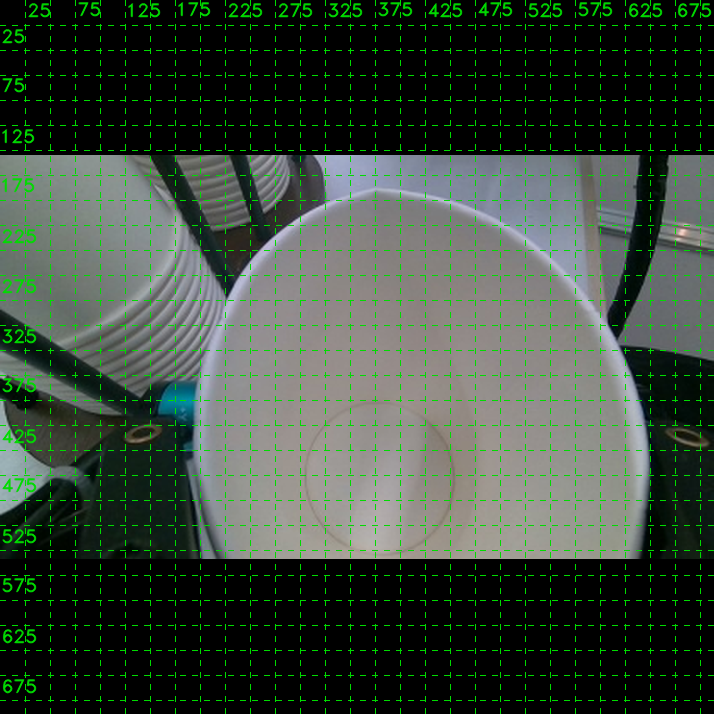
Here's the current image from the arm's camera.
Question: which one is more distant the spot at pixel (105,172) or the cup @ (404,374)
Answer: cup @ (404,374)

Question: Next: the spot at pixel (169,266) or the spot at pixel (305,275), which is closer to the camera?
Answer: spot at pixel (305,275)

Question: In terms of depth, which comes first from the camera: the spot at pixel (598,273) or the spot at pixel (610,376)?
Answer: spot at pixel (610,376)

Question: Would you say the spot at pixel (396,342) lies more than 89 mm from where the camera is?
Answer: yes

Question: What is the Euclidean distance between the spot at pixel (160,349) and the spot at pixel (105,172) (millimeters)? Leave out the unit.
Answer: 52

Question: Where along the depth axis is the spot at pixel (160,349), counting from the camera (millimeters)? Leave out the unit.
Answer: 120

